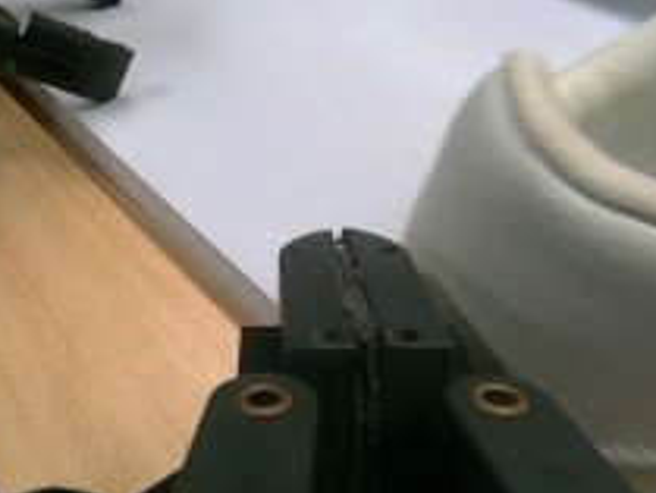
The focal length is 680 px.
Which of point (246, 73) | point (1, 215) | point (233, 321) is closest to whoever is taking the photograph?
point (233, 321)

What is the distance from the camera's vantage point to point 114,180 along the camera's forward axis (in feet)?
0.853

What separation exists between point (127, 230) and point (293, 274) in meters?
0.163

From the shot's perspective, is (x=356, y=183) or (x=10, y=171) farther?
(x=10, y=171)

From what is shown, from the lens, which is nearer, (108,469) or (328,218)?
(108,469)

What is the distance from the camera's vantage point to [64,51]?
0.806 feet

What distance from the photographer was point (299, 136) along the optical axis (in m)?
0.252

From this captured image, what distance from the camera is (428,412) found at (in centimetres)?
7.9

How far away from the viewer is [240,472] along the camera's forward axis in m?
0.060

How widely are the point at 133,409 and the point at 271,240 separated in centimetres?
6.7

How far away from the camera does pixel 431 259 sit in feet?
0.380

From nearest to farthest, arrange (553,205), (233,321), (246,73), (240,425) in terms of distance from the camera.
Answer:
(240,425), (553,205), (233,321), (246,73)

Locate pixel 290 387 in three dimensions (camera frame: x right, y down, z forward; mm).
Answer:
(-4, 15, 73)

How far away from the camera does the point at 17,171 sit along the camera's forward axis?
27.0cm

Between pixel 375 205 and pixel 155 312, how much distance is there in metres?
0.080

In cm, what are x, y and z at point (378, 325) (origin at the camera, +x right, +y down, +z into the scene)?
(0.6, 1.0, 8.4)

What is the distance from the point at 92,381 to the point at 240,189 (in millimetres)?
79

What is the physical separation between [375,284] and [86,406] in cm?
13.4

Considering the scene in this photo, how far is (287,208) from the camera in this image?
226 millimetres

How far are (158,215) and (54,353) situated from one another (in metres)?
0.060

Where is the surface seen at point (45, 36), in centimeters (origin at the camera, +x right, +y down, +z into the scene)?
(-10.3, -7.7, 24.1)

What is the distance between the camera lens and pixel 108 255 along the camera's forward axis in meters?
0.236

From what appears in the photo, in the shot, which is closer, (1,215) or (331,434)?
(331,434)
